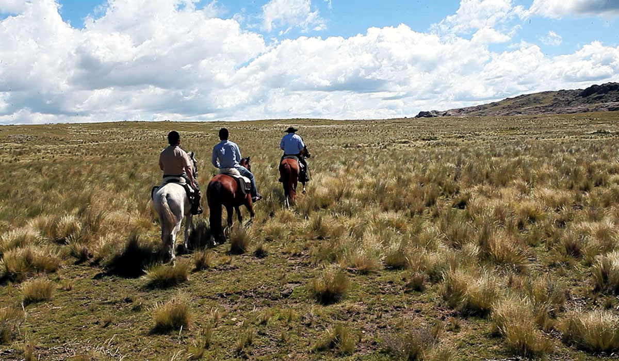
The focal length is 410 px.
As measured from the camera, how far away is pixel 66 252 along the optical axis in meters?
7.66

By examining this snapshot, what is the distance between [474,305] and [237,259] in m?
4.14

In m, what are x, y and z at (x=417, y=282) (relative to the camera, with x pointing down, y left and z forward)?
(1.45, -1.53, 5.79)

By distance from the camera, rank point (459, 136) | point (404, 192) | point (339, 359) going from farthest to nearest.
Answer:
point (459, 136), point (404, 192), point (339, 359)

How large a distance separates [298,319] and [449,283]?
212 centimetres

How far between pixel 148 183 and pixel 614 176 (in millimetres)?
16595

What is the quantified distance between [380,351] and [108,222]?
24.8ft

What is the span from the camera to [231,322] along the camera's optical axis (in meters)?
4.97

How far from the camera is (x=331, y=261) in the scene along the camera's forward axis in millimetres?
7031

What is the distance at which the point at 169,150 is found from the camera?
7.66 m

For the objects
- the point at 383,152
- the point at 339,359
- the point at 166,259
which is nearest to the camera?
the point at 339,359

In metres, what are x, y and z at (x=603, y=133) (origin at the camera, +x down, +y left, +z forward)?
(-4.56, -28.69, 39.84)

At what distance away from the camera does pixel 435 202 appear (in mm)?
11648

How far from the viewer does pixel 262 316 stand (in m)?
5.02

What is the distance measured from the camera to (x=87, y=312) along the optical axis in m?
5.39

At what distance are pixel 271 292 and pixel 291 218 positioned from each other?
4036 millimetres

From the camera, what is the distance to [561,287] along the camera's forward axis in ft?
17.6

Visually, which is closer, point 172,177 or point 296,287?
point 296,287

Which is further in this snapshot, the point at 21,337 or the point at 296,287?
the point at 296,287

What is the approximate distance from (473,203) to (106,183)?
1337 centimetres

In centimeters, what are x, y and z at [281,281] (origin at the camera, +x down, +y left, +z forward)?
(155, 42, 627)

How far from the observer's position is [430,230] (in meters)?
8.34

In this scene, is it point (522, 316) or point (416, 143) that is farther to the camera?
point (416, 143)
